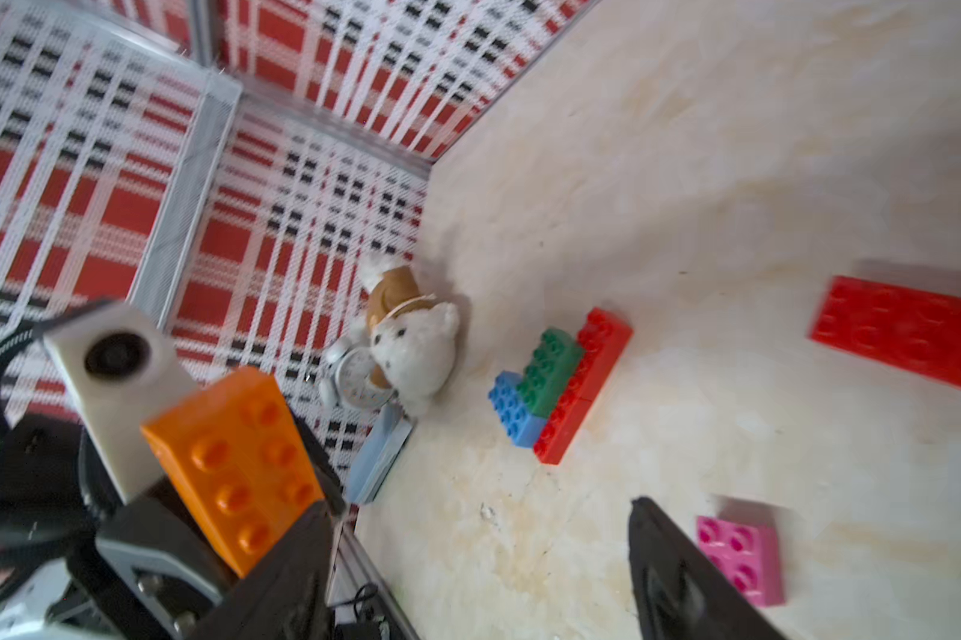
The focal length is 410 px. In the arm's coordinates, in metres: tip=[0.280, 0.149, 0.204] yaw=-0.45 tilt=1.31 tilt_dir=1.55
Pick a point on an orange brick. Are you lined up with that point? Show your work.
Orange brick: pixel (236, 444)
Spot straight below the gripper: (842, 566)
Offset right in the image: about -0.047 m
Offset up in the image: about 0.022 m
Image right, in the arm's axes = (cos(yaw), sin(yaw)) = (cos(-0.45), sin(-0.45)) = (0.900, -0.435)
Image up, in the arm's axes = (-sin(yaw), cos(yaw)) = (0.435, 0.900)
Move = offset right * image right + offset up * image up = -0.047 * (0.900, -0.435) + 0.022 * (0.435, 0.900) = (-0.033, 0.040) m
New position = tip + move = (0.280, 0.149) + (-0.033, 0.040) = (0.247, 0.189) m
Length of the move = sqrt((-0.033)^2 + 0.040^2) = 0.052 m
Lined up (within 0.02 m)? 0.052 >= 0.02, so no
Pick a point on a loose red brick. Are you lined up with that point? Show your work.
Loose red brick: pixel (927, 334)
Spot straight below the gripper: (842, 566)
Offset right in the image: about 0.070 m
Offset up in the image: about 0.072 m
Image right, in the arm's axes = (cos(yaw), sin(yaw)) = (cos(-0.45), sin(-0.45)) = (0.900, -0.435)
Image up, in the arm's axes = (-sin(yaw), cos(yaw)) = (0.435, 0.900)
Move = offset right * image right + offset up * image up = 0.070 * (0.900, -0.435) + 0.072 * (0.435, 0.900) = (0.094, 0.034) m
New position = tip + move = (0.280, 0.149) + (0.094, 0.034) = (0.374, 0.183) m
Length of the move = sqrt(0.094^2 + 0.034^2) = 0.100 m
Lined up (within 0.02 m)? 0.100 >= 0.02, so no
